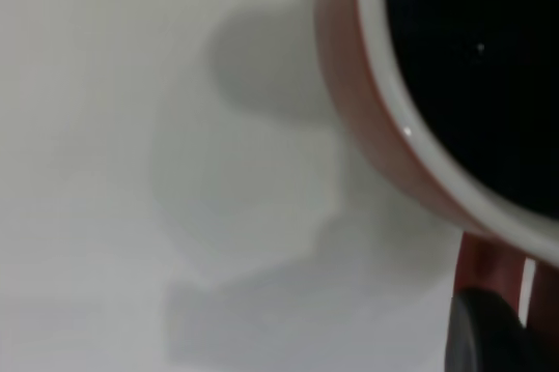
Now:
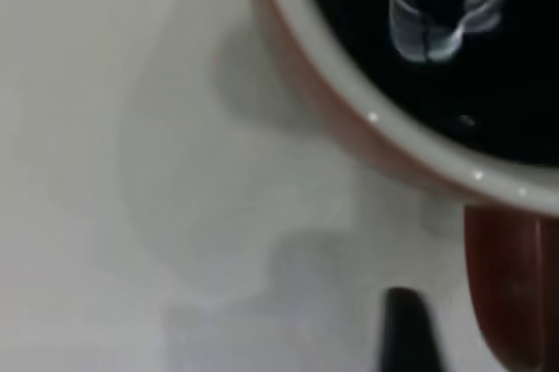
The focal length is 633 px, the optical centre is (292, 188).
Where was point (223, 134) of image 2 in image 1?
out of view
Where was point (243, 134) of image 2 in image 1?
out of view
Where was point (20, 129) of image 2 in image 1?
out of view
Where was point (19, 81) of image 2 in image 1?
out of view
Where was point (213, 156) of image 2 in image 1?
out of view
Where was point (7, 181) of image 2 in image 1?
out of view
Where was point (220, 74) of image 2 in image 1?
out of view
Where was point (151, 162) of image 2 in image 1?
out of view
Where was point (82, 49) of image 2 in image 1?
out of view
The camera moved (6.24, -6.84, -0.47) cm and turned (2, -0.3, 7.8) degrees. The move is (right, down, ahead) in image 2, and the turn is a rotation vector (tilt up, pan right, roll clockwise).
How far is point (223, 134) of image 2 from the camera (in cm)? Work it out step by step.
Match in image 1: out of view, so can't triangulate
Depth ≈ 17.6 cm
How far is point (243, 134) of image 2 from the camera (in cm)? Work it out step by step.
Match in image 1: out of view, so can't triangulate
Depth ≈ 17.6 cm
